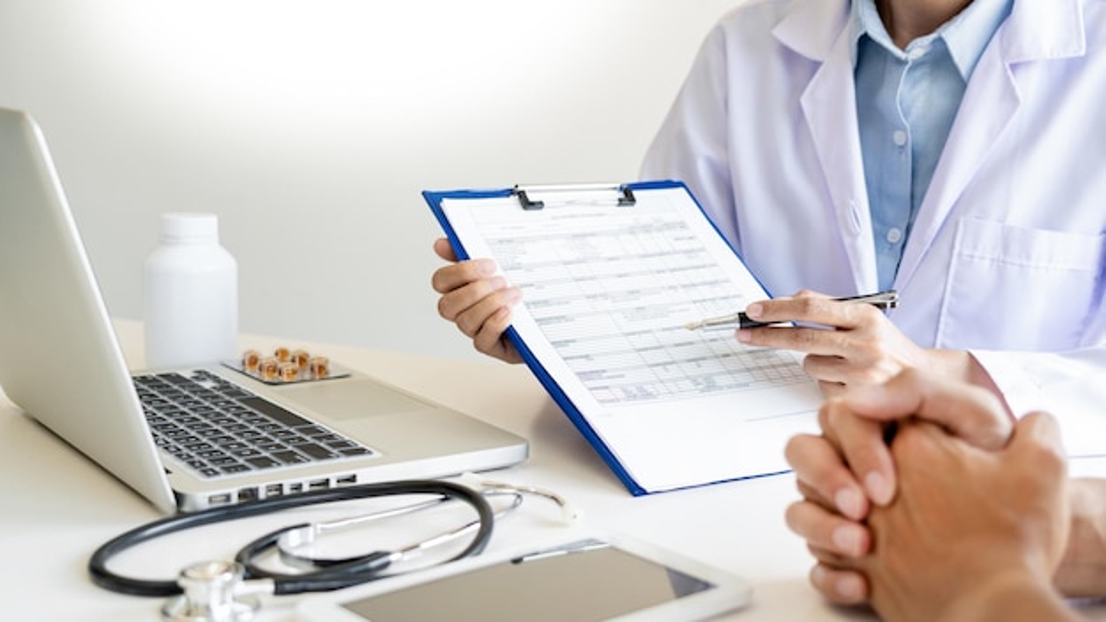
the white pill bottle end-to-end length: 12 centimetres
range the stethoscope tubing seen at [269, 539] to the blue clipboard seen at [518, 340]: 33 centimetres
depth reading for the white pill bottle: 176 centimetres
range to the blue clipboard seen at [518, 340]: 161 centimetres
